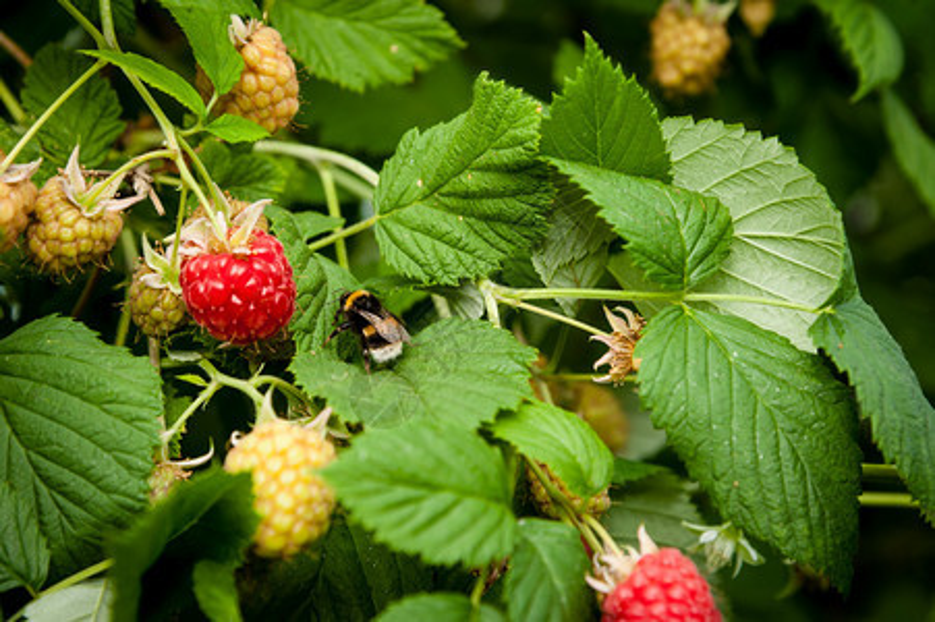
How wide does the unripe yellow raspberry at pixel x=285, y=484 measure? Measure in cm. Best guess: 2.2 centimeters.
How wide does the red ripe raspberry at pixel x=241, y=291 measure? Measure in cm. Best guess: 2.0 centimeters.
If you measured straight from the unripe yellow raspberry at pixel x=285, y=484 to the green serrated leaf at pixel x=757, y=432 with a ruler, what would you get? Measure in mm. Around 90 millimeters, point to point.
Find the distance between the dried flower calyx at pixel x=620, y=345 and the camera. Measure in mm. That's 269 millimeters.
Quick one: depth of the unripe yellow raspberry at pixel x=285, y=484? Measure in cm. 22.3 centimeters.
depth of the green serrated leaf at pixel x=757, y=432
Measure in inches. Close to 9.9 inches.
